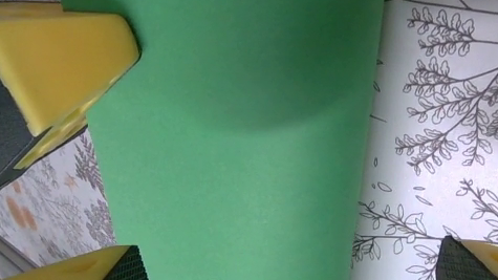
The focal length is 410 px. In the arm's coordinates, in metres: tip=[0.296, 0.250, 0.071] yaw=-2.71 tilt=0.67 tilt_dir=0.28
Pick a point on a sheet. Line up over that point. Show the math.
Sheet: at (234, 95)
Where the gripper would land: (400, 162)
Gap right in the picture ≈ -0.037 m
Gap up in the picture ≈ 0.028 m
Picture right, in the arm's axes = (cos(yaw), sin(yaw)) = (cos(-2.71), sin(-2.71)) = (-0.908, -0.418)
Picture up, in the arm's axes = (-sin(yaw), cos(yaw)) = (0.418, -0.908)
Move = gap right * picture right + gap up * picture up = -0.037 * (-0.908, -0.418) + 0.028 * (0.418, -0.908) = (0.045, -0.010) m
New position = tip + move = (0.296, 0.250) + (0.045, -0.010) = (0.341, 0.240) m
Distance to move = sqrt(0.045^2 + (-0.010)^2) = 0.046 m
Lined up already (within 0.02 m)? 0.046 >= 0.02, so no
